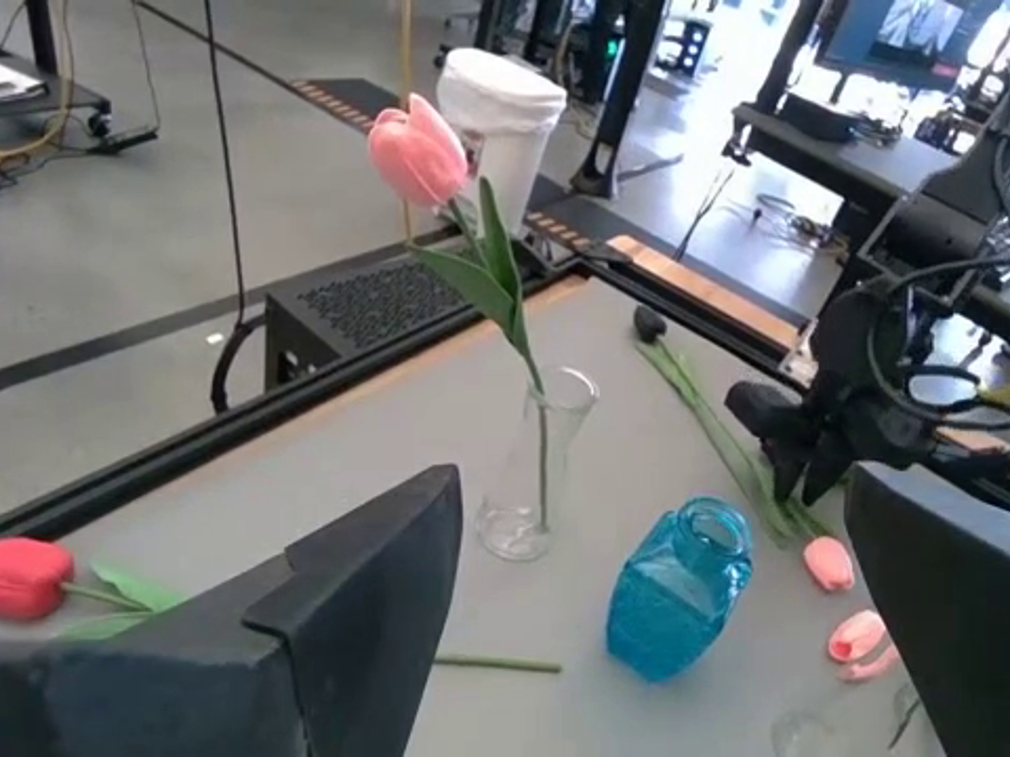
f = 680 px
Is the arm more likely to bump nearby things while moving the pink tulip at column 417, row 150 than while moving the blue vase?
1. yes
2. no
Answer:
2. no
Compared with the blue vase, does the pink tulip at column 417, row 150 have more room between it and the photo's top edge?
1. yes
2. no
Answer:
2. no
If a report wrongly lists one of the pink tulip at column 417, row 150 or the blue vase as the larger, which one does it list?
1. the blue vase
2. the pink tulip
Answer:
2. the pink tulip
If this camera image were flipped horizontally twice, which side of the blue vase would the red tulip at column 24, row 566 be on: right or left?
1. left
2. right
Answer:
1. left
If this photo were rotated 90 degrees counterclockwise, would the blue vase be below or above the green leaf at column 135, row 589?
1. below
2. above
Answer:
2. above
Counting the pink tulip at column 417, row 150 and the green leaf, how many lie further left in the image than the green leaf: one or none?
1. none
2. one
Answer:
1. none
